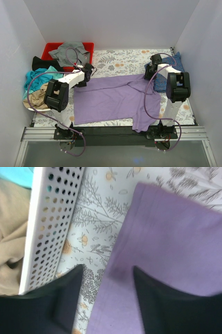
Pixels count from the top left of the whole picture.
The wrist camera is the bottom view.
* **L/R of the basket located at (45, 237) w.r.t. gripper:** left
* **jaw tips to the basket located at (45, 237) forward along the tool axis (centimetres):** 4.3
